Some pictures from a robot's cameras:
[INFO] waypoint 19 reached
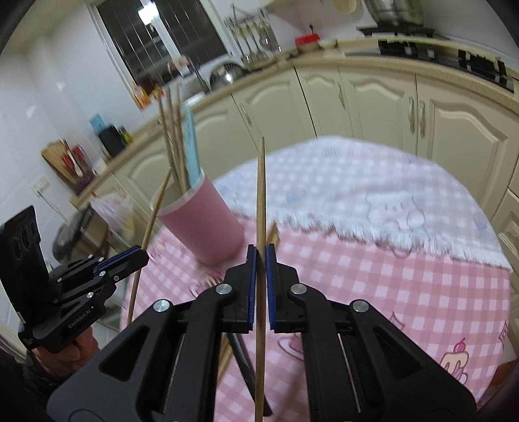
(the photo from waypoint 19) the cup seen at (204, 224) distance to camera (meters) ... 0.222
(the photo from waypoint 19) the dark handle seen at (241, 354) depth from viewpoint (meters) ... 0.156
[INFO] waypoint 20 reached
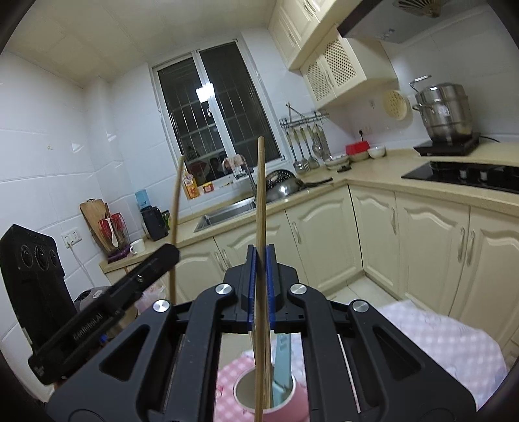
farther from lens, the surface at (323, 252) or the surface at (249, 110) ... surface at (249, 110)
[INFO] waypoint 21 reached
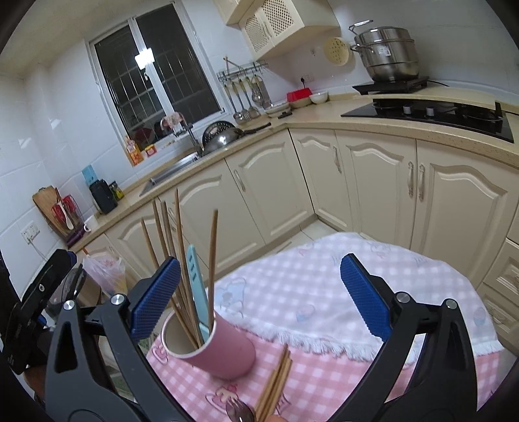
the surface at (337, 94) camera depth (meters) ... 1.322
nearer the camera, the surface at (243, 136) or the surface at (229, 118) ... surface at (243, 136)
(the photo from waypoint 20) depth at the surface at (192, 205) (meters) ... 1.625
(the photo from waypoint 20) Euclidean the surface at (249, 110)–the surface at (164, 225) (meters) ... 1.191
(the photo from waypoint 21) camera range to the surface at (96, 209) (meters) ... 1.199
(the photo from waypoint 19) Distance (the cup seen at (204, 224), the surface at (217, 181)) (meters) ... 0.209
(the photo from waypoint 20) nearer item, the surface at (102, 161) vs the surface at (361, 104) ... surface at (102, 161)
